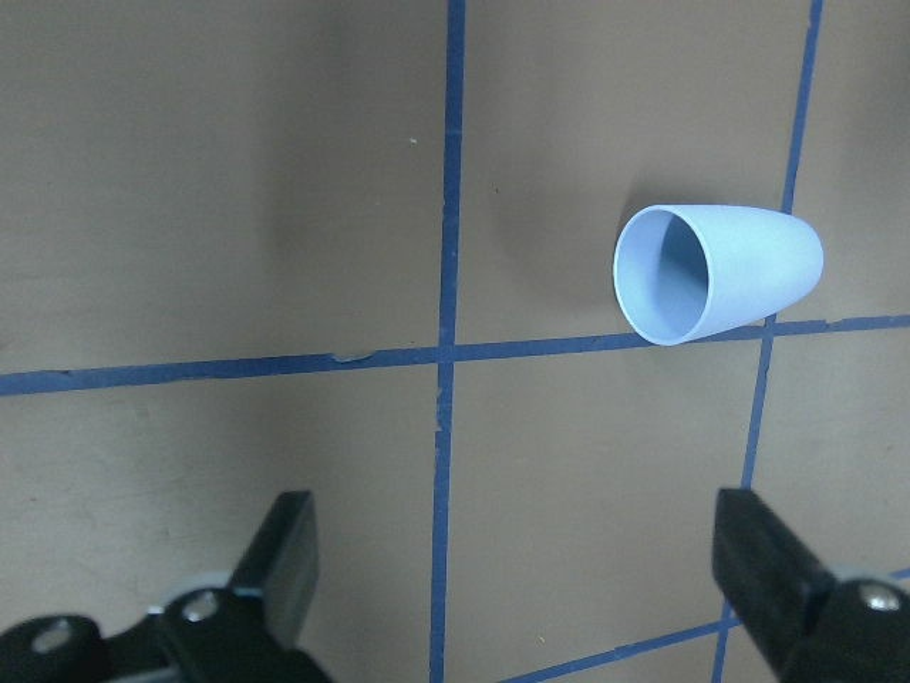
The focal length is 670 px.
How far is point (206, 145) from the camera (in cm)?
31.0
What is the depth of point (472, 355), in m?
0.385
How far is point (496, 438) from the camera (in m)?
0.405
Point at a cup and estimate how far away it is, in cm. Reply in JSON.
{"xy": [725, 281], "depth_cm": 35.1}
